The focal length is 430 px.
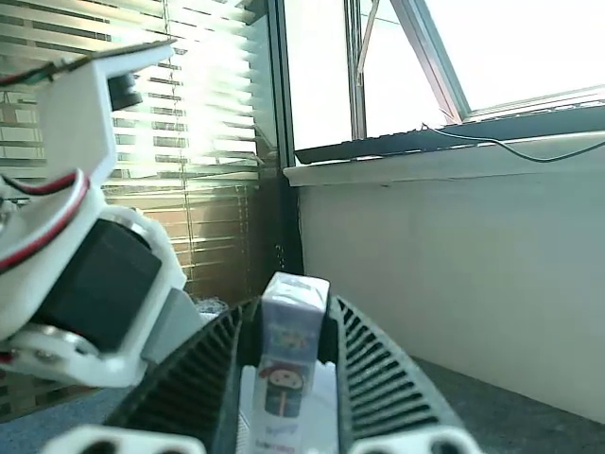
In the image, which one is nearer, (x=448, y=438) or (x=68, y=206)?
(x=448, y=438)

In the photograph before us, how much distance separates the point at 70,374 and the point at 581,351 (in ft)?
1.472

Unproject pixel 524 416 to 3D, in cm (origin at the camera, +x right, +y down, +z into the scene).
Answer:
(21.3, 19.1, 43.3)

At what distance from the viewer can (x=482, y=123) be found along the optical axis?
418 mm

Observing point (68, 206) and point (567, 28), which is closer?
point (68, 206)

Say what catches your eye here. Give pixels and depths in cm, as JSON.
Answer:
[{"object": "eraser", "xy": [287, 355], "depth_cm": 12.0}]

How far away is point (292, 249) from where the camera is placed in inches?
30.24

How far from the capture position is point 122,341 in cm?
13.7

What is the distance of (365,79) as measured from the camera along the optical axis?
0.837 meters

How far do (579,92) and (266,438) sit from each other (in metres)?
0.859

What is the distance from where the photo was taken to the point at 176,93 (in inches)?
26.23

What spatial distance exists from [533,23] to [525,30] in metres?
0.021

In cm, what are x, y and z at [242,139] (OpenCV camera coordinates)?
(-12.2, -15.1, 72.8)

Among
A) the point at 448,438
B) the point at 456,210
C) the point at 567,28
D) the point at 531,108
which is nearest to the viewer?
the point at 448,438

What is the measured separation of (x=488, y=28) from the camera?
81.0 centimetres

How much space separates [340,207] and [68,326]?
21.79 inches

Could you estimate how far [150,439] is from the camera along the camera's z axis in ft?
0.234

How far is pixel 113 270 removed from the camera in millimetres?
133
